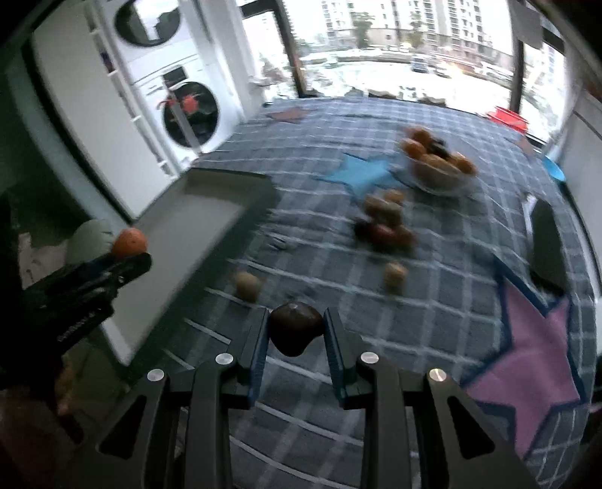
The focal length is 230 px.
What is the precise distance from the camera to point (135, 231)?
0.170 m

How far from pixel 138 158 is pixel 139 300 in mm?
877

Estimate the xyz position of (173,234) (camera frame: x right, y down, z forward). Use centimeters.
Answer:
(-18.6, -3.4, 31.7)

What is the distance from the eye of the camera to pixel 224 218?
308mm

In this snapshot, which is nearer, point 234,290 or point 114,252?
point 114,252

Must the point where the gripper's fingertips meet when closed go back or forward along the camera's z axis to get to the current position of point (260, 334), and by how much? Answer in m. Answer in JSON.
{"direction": "back", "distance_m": 0.036}

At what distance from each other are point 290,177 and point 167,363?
0.297 meters

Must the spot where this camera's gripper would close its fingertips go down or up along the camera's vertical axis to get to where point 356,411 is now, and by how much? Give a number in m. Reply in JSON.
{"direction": "down", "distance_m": 0.082}

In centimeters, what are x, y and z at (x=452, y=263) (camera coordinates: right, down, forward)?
(16.0, 0.6, 19.5)

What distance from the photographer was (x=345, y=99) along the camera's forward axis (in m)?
0.520

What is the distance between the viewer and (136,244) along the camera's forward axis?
16.7cm

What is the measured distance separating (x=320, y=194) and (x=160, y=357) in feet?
0.914

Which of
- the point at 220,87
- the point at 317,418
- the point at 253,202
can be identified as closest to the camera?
the point at 317,418

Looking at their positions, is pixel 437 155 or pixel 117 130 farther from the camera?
pixel 117 130

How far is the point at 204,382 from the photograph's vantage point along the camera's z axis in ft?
0.204

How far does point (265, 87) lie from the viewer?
1.374m

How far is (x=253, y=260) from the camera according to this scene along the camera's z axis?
253 millimetres

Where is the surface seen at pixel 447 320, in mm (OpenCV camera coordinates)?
(135, 56, 167)

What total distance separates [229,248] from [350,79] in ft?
7.324

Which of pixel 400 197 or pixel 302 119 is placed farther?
pixel 302 119

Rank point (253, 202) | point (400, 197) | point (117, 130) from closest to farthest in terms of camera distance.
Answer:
point (400, 197)
point (253, 202)
point (117, 130)

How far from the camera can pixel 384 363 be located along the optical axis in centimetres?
7.1

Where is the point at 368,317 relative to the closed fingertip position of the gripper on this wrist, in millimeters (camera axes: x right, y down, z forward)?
(62, 16, 60)

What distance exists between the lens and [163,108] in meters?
1.006

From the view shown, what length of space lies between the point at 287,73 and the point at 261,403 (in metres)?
1.899

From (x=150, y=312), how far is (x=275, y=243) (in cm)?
17.9

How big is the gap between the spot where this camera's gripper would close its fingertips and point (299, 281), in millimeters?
98
